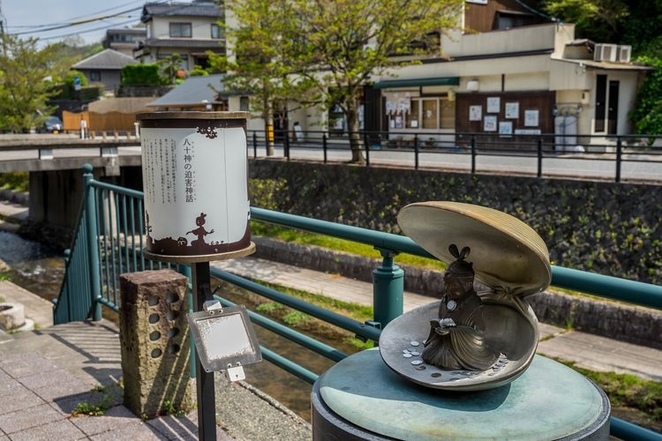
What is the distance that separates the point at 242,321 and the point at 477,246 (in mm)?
1164

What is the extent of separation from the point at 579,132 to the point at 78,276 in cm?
2038

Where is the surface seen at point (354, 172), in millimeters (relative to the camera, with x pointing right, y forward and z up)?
(706, 20688, 1453)

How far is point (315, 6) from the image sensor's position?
1916 cm

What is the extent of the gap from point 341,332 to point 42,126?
40.1 metres

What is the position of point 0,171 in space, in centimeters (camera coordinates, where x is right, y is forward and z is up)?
(-987, 2045, 146)

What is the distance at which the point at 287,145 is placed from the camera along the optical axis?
23484 mm

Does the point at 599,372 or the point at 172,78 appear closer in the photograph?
the point at 599,372

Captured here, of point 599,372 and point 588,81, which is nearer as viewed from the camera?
point 599,372

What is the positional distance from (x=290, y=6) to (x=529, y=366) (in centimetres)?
1844

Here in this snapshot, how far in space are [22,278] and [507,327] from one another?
63.3 ft

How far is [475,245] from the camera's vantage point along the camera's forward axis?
236cm

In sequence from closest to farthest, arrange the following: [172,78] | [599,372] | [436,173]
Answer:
[599,372] < [436,173] < [172,78]

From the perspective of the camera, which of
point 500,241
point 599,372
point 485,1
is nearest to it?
point 500,241

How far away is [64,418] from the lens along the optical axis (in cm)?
422

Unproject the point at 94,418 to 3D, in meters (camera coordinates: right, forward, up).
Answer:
(-1.46, 4.23, -1.22)

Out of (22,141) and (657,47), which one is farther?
(22,141)

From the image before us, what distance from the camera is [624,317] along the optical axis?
41.7 ft

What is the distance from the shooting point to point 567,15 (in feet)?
90.9

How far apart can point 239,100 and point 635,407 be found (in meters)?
29.8

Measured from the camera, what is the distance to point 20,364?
17.0 feet

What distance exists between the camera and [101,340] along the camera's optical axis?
5.74 m

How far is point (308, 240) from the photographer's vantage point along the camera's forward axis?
19.4 m
